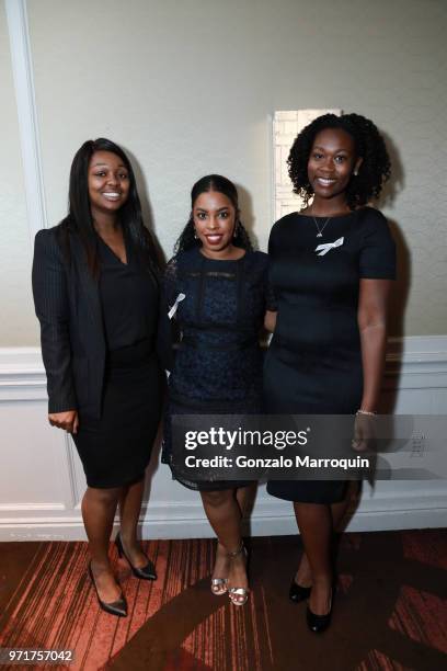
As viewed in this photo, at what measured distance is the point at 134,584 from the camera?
206 cm

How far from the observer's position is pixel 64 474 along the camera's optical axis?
229cm

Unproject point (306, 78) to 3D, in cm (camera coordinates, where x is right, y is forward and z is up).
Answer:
(33, 191, 101)

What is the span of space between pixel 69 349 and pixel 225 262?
0.62 metres

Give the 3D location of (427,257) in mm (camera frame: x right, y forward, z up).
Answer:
(882, 2102, 338)

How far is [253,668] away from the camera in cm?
167

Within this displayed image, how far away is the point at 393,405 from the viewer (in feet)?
7.35

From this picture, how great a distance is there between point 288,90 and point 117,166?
0.77 m

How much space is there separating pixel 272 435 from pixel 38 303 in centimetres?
95

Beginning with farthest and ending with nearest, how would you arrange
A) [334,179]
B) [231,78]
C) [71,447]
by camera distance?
[71,447] → [231,78] → [334,179]

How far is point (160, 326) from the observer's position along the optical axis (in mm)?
1884

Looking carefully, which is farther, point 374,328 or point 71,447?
point 71,447

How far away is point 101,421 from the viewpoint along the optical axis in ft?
5.80

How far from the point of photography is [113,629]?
1828mm

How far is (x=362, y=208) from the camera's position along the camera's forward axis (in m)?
1.61

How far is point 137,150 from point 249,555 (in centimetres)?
183

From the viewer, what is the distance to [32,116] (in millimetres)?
1919

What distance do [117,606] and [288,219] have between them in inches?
63.4

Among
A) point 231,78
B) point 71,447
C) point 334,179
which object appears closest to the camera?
point 334,179

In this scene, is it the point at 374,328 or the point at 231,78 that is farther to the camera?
the point at 231,78

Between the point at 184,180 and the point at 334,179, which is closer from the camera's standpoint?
the point at 334,179

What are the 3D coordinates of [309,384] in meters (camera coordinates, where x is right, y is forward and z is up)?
(0.30, 1.68, -0.17)

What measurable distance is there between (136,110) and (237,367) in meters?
1.10
